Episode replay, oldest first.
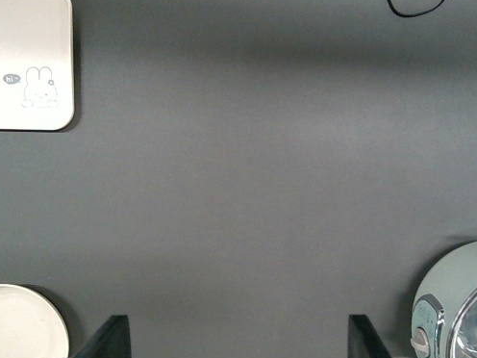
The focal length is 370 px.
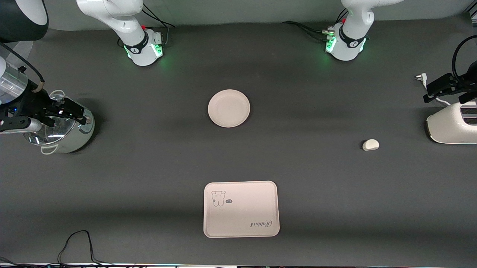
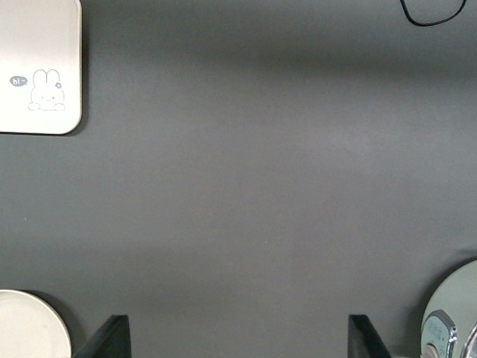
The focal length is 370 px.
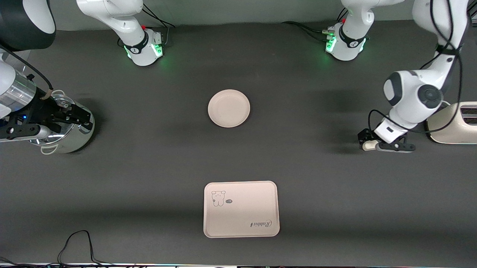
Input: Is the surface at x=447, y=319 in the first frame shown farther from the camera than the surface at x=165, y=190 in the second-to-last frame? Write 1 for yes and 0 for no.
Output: 0
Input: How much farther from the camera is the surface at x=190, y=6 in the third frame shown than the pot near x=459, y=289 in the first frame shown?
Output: 4.4 in
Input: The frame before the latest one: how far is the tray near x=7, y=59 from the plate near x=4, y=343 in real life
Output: 18.1 in
